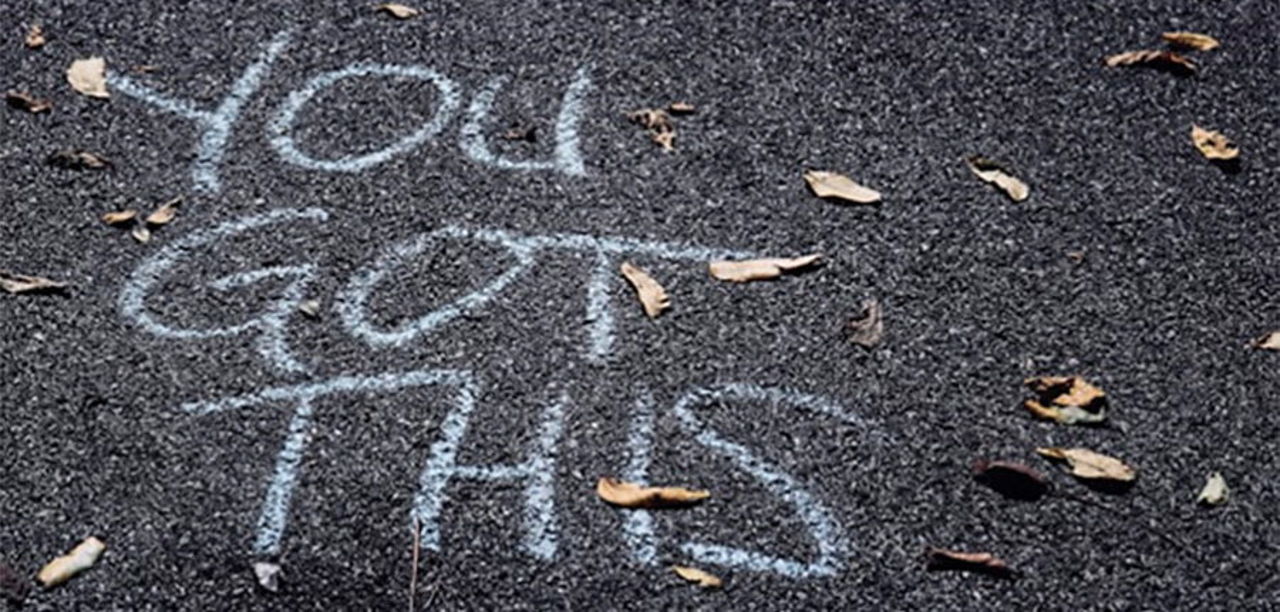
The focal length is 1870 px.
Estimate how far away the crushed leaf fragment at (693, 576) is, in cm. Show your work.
Endpoints: (672, 566), (720, 586)
Actual size: about 8.8 cm
Apparent size = sqrt((720 - 672)^2 + (586 - 566)^2) = 52 px
Distance from the camera = focal length * actual size / apparent size = 1870 * 8.8 / 52 = 316.5 cm
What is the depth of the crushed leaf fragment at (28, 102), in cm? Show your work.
Endpoints: (5, 95), (51, 109)
Actual size: about 10.7 cm
Apparent size = sqrt((51 - 5)^2 + (109 - 95)^2) = 48 px
Distance from the camera = focal length * actual size / apparent size = 1870 * 10.7 / 48 = 416.9 cm
